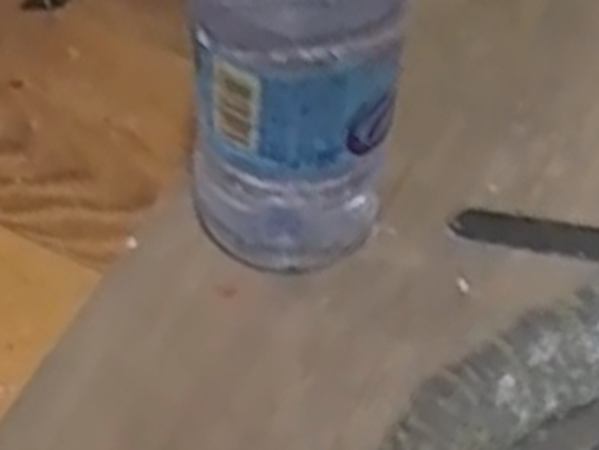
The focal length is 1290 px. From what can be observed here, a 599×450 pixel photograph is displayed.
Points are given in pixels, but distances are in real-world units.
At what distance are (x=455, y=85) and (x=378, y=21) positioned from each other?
0.142 m

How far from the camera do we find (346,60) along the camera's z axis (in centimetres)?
39.3

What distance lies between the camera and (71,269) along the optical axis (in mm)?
475

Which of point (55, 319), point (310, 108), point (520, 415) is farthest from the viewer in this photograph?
point (55, 319)

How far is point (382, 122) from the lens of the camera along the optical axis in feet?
1.393

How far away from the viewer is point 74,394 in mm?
438

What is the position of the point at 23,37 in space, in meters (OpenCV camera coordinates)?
(-0.115, -0.078, 0.538)

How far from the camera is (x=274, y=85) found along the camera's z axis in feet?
1.289

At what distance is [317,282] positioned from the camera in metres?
0.477

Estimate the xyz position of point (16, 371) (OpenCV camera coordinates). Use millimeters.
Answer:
(-100, 52, 449)

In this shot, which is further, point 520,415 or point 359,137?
point 359,137

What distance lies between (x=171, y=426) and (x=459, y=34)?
0.218 m

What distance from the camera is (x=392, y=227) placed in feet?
1.620

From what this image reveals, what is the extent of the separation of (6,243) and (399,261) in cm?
14.8

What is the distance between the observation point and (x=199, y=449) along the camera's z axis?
0.426 metres

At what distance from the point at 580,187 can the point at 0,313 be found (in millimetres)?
231

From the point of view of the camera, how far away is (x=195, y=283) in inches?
18.42

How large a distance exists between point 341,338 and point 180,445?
74 millimetres

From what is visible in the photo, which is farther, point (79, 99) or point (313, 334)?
point (79, 99)

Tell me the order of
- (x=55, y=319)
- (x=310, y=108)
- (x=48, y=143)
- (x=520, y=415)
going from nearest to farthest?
(x=520, y=415) < (x=310, y=108) < (x=55, y=319) < (x=48, y=143)

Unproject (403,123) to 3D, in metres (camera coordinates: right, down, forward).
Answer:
(0.040, -0.039, 0.509)

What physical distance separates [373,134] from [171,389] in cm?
11.1

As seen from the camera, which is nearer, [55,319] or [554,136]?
[55,319]
